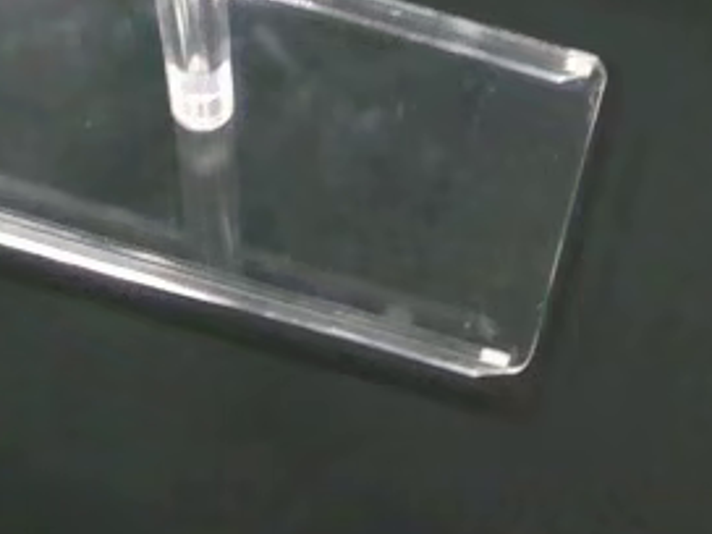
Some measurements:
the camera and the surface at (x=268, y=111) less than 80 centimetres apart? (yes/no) Yes
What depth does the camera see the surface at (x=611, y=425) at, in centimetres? 39.5
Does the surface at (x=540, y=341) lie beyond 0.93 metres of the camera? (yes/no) No
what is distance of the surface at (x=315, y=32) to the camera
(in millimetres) 435
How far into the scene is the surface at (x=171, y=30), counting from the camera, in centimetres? 37.8
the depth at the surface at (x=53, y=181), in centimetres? 41.4
